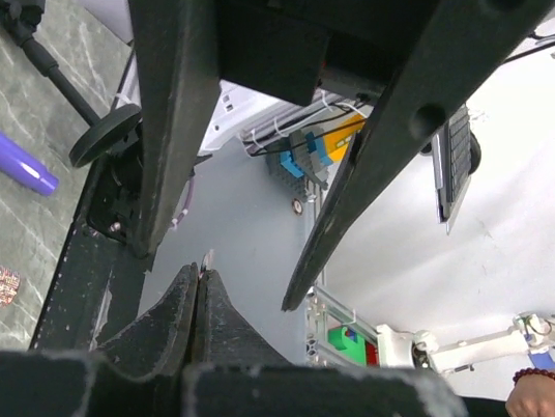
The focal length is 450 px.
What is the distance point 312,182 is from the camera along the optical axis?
104.8cm

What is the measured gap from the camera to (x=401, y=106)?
120 millimetres

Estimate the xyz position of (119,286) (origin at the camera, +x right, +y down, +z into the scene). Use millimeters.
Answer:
(-198, 98, 538)

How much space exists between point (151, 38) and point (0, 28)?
54.2 centimetres

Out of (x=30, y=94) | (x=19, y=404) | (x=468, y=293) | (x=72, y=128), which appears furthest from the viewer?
(x=468, y=293)

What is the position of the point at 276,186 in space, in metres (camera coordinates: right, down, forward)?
(-0.004, -0.047, 0.967)

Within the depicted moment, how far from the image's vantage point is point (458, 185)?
2.458ft

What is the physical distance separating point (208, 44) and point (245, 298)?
64.1cm

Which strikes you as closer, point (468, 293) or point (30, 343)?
point (30, 343)

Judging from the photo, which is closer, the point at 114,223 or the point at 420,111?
the point at 420,111

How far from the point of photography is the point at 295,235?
96.5 cm

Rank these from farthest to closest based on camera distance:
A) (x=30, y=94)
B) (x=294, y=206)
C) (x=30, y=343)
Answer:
(x=294, y=206), (x=30, y=94), (x=30, y=343)

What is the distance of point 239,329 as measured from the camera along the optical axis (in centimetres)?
9.1

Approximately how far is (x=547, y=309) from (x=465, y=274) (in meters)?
0.484

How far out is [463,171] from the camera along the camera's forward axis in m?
0.818

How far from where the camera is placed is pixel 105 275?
0.528m

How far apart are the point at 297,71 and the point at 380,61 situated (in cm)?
2.6

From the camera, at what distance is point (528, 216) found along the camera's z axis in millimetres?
1472

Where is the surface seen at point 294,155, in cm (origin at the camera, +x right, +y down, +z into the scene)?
(3.4, -11.5, 98.3)

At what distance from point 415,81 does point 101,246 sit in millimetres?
501

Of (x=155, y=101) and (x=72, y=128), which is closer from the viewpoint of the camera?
(x=155, y=101)

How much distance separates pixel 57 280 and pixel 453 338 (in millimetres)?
2112

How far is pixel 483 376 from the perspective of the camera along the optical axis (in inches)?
42.17
